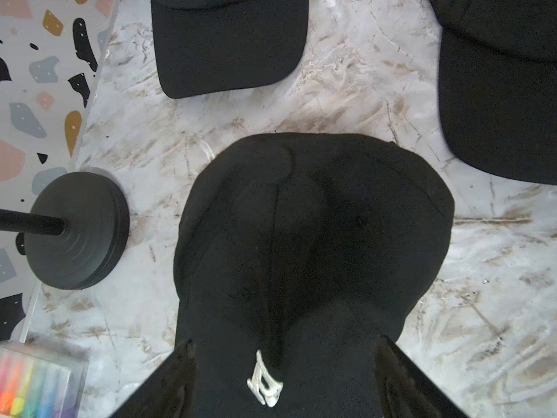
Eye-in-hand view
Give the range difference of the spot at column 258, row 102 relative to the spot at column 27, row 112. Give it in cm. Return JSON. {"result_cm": -6}
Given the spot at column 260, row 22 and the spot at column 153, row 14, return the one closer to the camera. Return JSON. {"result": "spot at column 260, row 22"}
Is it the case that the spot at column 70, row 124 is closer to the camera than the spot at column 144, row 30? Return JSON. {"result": false}
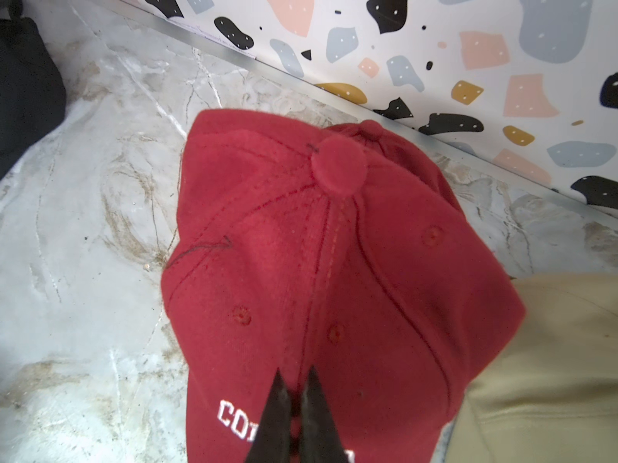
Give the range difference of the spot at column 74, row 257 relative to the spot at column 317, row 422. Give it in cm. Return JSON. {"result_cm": 16}
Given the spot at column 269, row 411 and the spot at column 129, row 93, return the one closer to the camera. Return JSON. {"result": "spot at column 269, row 411"}
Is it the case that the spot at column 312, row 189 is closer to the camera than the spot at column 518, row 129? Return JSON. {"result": true}
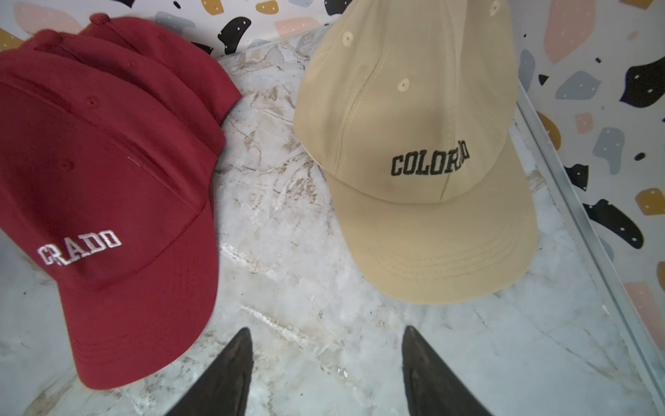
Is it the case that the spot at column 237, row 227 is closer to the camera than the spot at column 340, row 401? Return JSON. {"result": false}
